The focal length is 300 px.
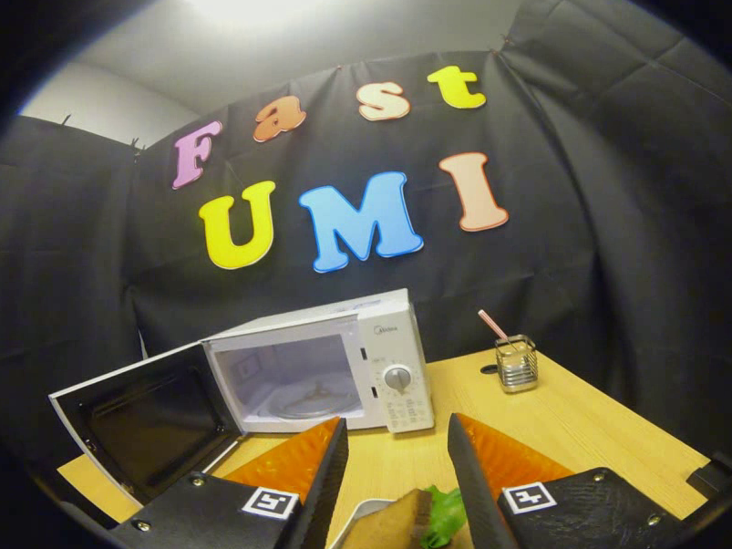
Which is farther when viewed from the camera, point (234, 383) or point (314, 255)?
point (314, 255)

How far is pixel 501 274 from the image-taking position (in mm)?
774

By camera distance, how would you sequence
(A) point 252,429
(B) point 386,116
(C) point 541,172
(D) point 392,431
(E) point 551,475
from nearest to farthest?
(E) point 551,475, (D) point 392,431, (A) point 252,429, (C) point 541,172, (B) point 386,116

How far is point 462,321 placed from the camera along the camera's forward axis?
31.26 inches

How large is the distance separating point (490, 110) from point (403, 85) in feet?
1.097

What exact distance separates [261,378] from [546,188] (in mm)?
962

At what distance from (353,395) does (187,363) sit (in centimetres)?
31.4

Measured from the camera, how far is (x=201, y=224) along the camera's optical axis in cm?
95.9

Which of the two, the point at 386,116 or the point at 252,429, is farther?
the point at 386,116

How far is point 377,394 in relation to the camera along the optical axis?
40.2cm

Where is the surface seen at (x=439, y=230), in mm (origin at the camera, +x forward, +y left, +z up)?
(827, -207, 147)

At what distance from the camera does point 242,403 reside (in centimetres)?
51.9

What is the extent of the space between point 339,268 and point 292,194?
0.321 metres

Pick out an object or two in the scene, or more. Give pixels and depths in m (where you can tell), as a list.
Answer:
- sandwich (397, 537)
- open microwave (352, 367): 0.427 m
- wire holder (517, 363)

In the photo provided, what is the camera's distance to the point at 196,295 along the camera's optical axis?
0.943 meters

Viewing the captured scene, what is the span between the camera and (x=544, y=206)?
29.05 inches

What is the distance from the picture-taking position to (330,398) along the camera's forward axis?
533mm

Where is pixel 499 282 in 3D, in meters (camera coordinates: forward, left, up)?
(0.775, -0.369, -0.020)
